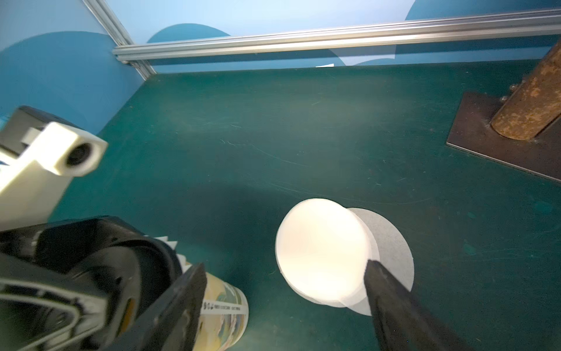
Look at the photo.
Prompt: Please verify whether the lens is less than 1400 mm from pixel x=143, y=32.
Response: Yes.

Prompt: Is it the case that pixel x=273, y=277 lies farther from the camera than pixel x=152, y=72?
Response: No.

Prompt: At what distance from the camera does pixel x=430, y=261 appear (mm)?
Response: 257 mm.

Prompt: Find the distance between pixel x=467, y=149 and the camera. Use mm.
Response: 334 mm.

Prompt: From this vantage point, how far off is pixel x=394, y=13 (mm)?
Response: 409 mm.

